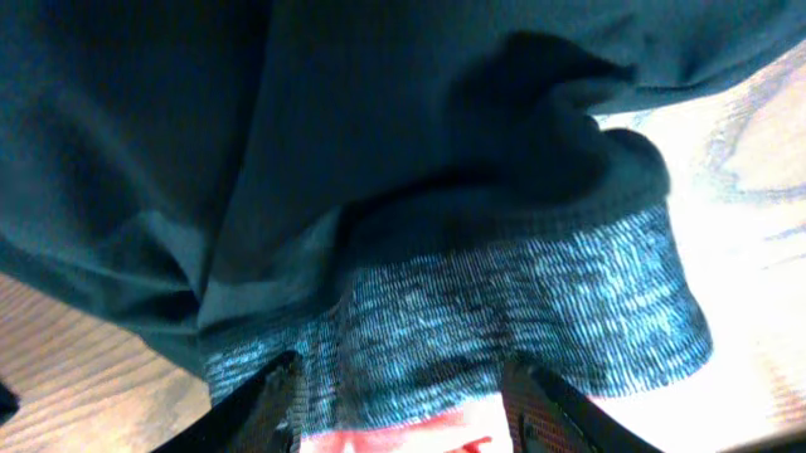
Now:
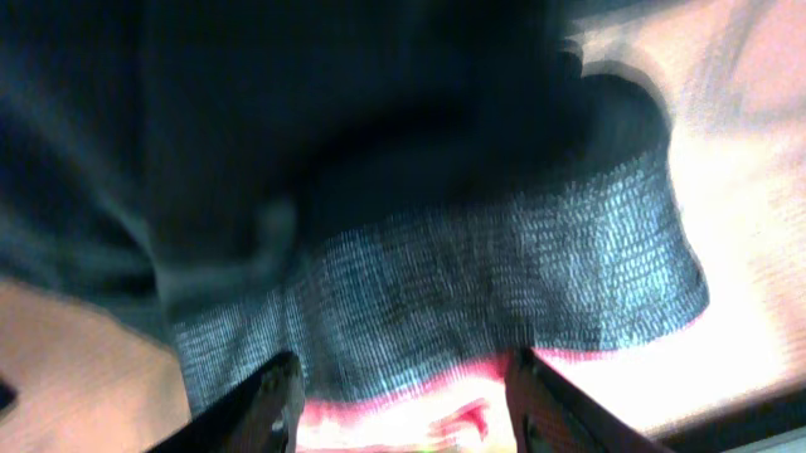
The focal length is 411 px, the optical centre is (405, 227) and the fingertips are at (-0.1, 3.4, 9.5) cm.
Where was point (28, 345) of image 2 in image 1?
[36, 352]
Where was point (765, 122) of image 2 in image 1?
[762, 200]
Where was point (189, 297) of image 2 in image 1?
[226, 323]
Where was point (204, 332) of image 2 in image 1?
[238, 355]
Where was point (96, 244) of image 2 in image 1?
[142, 267]
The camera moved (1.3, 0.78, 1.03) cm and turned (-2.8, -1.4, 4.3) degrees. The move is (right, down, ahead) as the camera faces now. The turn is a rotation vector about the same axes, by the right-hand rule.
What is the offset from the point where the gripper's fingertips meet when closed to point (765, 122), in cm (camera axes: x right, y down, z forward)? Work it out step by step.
Same point in image 1: (762, 200)
Lens distortion: small
Without the rotation = (762, 200) rotated by (2.8, 1.4, -4.3) degrees = (778, 151)
Disparity in y = 151 - 122 = 29 px
Pixels from centre = 151 - 227 = -76 px
Depth = (focal length * move down - pixels from centre * move ahead) / disparity = (411 * 0.78 - (-76) * 1.03) / 29 = (320.58 - (-78.28)) / 29 = 398.86 / 29 = 13.8 cm
Right of the camera ≈ 12.3 cm
Down from the camera ≈ -3.6 cm
From the fingertips = (right, down, depth) - fingertips = (12.3, -3.6, 13.8) - (-0.1, 3.4, 9.5) = (12.4, -7.0, 4.3) cm
If I closed now, would that point be between the fingertips? no
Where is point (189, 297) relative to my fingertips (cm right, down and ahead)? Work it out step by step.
Same point in image 1: (226, 323)
Lens distortion: small
Without the rotation = (226, 323) rotated by (2.8, 1.4, -4.3) degrees = (246, 314)
Disparity in x = 246 - 189 = 57 px
Pixels from centre = 246 - 405 = -159 px
Depth = (focal length * move right - pixels from centre * move ahead) / disparity = (411 * 1.3 - (-159) * 1.03) / 57 = (534.3 - (-163.77)) / 57 = 698.07 / 57 = 12.2 cm
Right of the camera = (x - centre x) * depth / focal length = (189 - 405) * 12.2 / 411 = -6.4 cm
Down from the camera = (y - centre y) * depth / focal length = (297 - 227) * 12.2 / 411 = 2.1 cm
From the fingertips = (right, down, depth) - fingertips = (-6.4, 2.1, 12.2) - (-0.1, 3.4, 9.5) = (-6.3, -1.3, 2.7) cm
If I closed now, would that point be between the fingertips? no
